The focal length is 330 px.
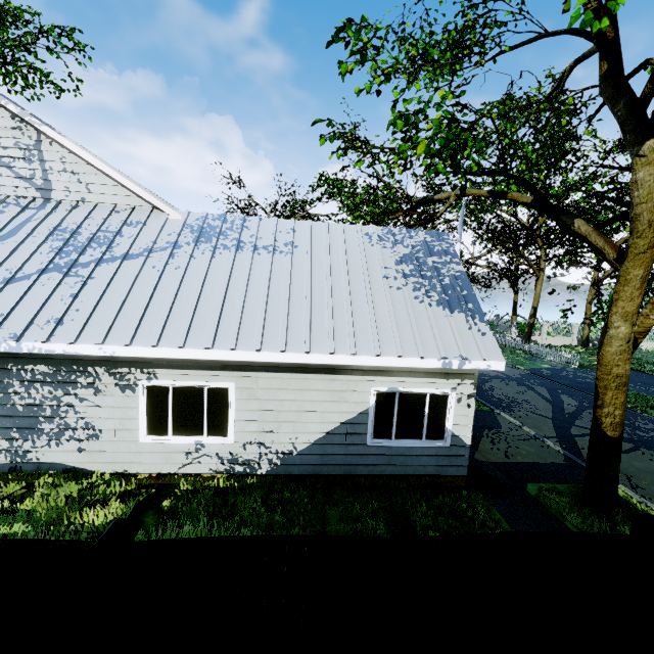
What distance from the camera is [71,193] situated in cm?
907

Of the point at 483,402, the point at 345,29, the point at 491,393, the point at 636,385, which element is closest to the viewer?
the point at 345,29

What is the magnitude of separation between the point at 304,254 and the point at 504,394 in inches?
525

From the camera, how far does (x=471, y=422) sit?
7.72m

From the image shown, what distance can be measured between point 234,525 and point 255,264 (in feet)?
18.7

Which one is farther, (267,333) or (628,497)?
(628,497)

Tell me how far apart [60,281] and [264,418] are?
5.41 meters

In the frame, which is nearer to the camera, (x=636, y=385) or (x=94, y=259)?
(x=94, y=259)

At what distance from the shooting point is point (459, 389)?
7.60 m

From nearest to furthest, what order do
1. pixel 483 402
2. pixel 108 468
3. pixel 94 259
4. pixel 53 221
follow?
pixel 108 468 < pixel 94 259 < pixel 53 221 < pixel 483 402

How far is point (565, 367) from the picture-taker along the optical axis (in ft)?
77.8

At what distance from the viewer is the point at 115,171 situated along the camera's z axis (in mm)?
9234

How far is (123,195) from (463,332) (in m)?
9.80

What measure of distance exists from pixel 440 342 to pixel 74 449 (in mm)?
8207

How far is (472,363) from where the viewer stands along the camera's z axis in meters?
7.04

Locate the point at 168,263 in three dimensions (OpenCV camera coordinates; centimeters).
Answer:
(-387, -155, 796)

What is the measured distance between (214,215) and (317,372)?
5665 mm

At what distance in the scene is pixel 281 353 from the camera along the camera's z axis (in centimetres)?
664

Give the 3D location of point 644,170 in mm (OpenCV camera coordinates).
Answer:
(6087, -3009, 6273)

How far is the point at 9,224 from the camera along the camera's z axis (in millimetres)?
8258

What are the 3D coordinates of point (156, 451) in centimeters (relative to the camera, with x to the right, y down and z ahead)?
(-371, 271, 712)

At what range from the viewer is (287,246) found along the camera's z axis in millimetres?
8859

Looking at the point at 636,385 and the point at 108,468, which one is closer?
the point at 108,468
